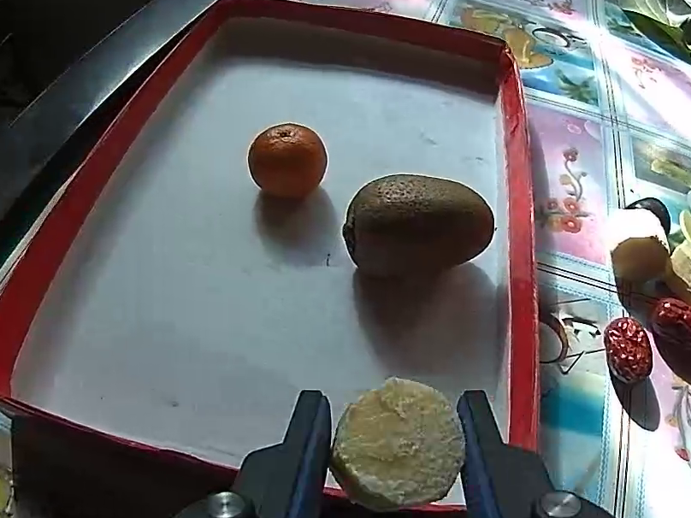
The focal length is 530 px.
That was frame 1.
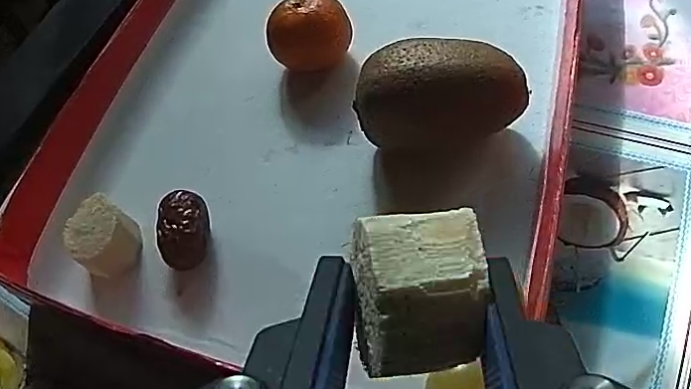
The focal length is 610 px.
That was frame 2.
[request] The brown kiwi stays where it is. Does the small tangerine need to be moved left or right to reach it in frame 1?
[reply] Right.
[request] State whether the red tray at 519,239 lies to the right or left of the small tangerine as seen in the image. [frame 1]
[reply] Right.
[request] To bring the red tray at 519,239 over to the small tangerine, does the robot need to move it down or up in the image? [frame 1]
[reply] Up.
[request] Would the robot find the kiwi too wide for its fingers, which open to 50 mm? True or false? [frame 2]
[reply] False.
